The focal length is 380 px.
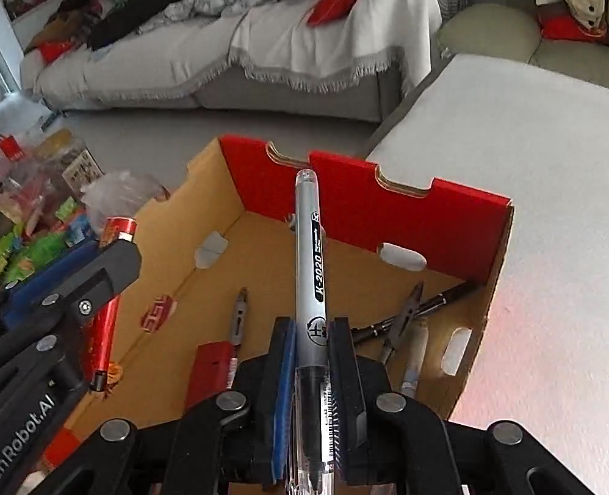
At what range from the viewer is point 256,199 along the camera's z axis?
0.35m

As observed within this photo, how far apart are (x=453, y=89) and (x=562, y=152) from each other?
0.18m

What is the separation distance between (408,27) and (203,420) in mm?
957

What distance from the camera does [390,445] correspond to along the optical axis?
0.07m

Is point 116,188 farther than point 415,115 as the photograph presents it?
Yes

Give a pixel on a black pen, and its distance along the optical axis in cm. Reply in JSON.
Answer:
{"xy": [438, 303], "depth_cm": 26.2}

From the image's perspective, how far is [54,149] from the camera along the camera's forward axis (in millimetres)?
689

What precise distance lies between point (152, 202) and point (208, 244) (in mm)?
79

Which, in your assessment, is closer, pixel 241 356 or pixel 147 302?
pixel 241 356

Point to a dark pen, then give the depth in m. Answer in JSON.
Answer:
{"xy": [240, 314], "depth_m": 0.287}

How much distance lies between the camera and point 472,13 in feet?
2.58

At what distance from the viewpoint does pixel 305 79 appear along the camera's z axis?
1.04 metres

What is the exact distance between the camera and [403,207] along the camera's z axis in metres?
0.26

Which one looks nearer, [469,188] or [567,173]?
[469,188]

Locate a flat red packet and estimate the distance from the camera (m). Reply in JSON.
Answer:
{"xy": [208, 367], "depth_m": 0.255}

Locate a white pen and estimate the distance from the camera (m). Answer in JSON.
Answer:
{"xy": [413, 361], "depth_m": 0.235}

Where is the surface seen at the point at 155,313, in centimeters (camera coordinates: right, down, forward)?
(-12.7, 5.7, 30.3)

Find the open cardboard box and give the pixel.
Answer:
(482, 296)

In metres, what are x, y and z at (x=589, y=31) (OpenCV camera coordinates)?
(0.831, -0.622, 0.725)

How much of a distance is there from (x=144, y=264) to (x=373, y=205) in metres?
0.18

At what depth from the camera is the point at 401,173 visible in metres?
0.37

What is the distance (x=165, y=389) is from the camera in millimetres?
264
